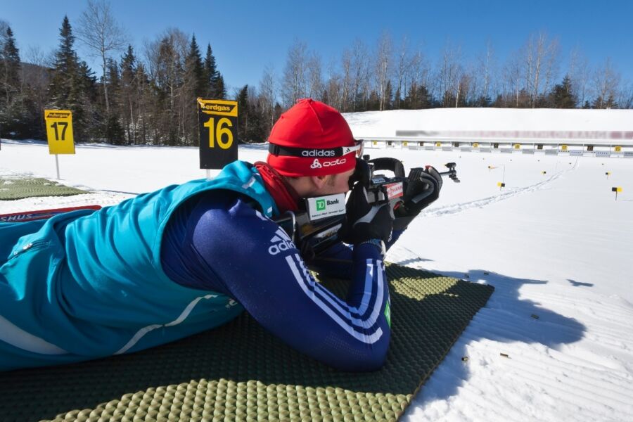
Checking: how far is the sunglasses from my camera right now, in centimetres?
around 99.8 centimetres
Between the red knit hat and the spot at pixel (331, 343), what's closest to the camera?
the spot at pixel (331, 343)
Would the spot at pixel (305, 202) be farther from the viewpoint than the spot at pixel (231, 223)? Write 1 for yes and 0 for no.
1
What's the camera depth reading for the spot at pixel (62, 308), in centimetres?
around 80.8 centimetres
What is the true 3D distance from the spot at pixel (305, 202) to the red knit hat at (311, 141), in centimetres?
around 14.1 centimetres
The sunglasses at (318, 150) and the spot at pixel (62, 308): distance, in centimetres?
around 59.7 centimetres
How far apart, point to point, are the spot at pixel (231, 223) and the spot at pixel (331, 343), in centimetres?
around 28.9 centimetres
